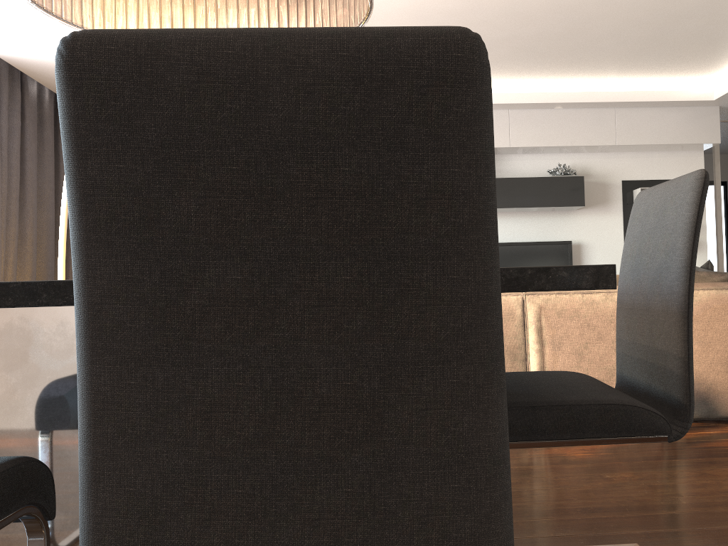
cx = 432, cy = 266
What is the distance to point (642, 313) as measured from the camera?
148 centimetres

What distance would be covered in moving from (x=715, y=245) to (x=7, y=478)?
7.58m

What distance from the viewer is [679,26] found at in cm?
498

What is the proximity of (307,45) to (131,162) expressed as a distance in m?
0.18

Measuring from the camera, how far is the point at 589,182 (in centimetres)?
700

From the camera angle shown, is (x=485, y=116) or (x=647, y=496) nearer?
(x=485, y=116)

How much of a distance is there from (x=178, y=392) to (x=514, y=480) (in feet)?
6.28

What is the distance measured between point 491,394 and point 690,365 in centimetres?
86

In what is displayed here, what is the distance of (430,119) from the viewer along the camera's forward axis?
540mm

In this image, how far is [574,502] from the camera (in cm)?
205

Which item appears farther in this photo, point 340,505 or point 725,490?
point 725,490

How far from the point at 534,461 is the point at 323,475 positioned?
2095 millimetres

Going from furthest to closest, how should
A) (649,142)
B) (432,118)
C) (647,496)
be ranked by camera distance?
(649,142) > (647,496) > (432,118)

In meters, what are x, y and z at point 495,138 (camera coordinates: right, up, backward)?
(0.66, 1.35, -6.57)

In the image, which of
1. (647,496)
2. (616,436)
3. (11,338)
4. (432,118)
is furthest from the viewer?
(647,496)

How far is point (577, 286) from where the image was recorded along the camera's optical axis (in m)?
0.99

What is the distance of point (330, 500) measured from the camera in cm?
57

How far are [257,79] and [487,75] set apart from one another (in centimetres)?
20

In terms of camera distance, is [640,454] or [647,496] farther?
[640,454]

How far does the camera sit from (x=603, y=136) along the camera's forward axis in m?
6.63

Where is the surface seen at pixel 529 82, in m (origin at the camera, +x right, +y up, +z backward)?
(0.97, 1.86, -6.29)

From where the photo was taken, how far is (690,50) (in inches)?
218

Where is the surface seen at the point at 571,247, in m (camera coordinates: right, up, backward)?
(1.52, 0.21, -6.83)
